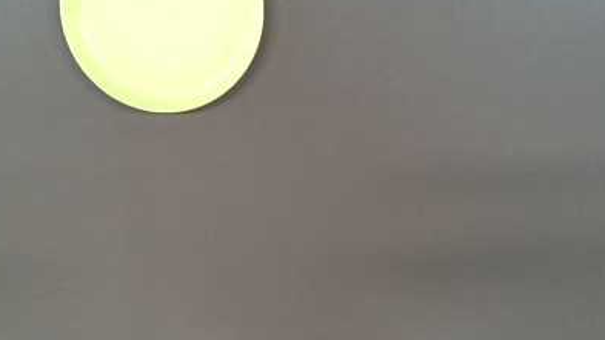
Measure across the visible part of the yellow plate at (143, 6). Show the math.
Actual size ≈ 18.4 cm
Opposite edges: (60, 6), (262, 6)
Size in the image = 262 - 60 = 202 px
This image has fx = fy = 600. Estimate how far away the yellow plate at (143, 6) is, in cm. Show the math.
Distance = focal length · actual size / size in the image = 600 · 18.4 / 202 = 54.7 cm
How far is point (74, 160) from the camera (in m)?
0.599
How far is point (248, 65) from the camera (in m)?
0.562
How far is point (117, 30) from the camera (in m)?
0.558
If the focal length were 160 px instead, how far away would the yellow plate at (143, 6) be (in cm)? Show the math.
Distance = focal length · actual size / size in the image = 160 · 18.4 / 202 = 14.6 cm
